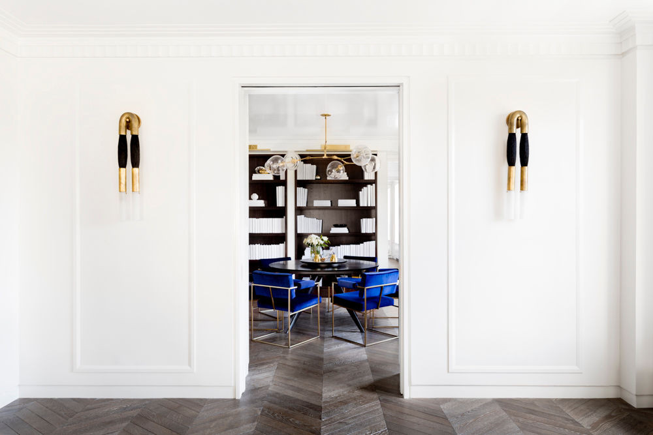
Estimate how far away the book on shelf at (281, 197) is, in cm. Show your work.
Edges: (280, 186), (280, 206)
True span ≈ 33.5 cm
Apparent span = 206 − 186 = 20 px
Focal length ≈ 410 px
Depth = focal length × true span ÷ apparent span = 410 × 33.5 ÷ 20 = 686.8 cm
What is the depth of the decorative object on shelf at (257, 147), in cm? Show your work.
Edges: (248, 148), (270, 148)
True span ≈ 35.0 cm
Apparent span = 270 − 248 = 22 px
Depth = focal length × true span ÷ apparent span = 410 × 35.0 ÷ 22 = 652.3 cm
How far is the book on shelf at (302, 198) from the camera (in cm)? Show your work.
Edges: (302, 187), (301, 206)
True span ≈ 31.5 cm
Apparent span = √((302 − 301)² + (206 − 187)²) = 19 px
Depth = focal length × true span ÷ apparent span = 410 × 31.5 ÷ 19 = 679.7 cm
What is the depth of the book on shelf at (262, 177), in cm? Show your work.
Edges: (251, 177), (273, 177)
True span ≈ 35.0 cm
Apparent span = 273 − 251 = 22 px
Depth = focal length × true span ÷ apparent span = 410 × 35.0 ÷ 22 = 652.3 cm
